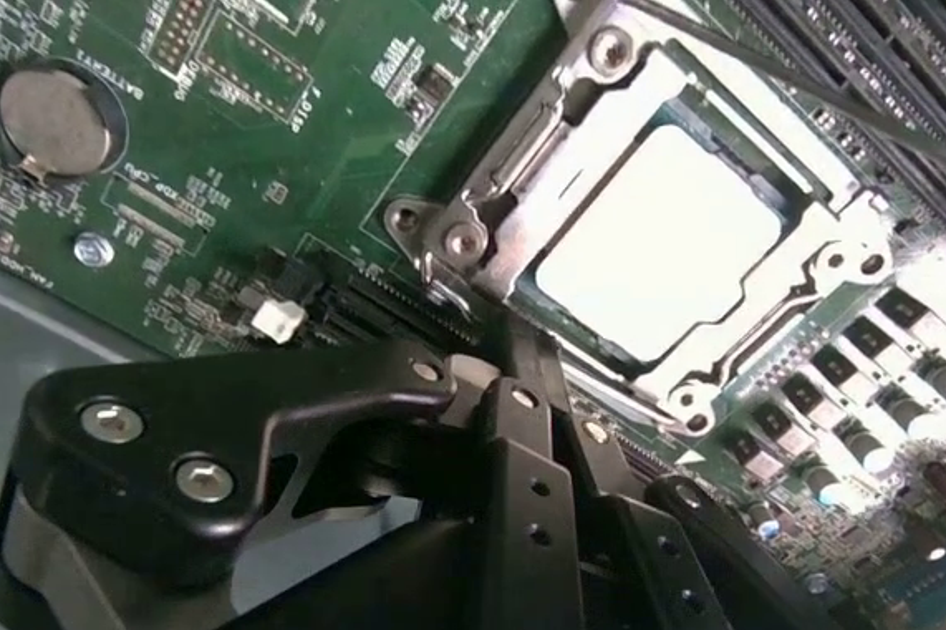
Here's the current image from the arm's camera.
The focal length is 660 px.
Along the camera's viewing axis, the cpu at (670, 242) is 143 mm out.
The round coin battery at (55, 118) is roughly 24 mm across.
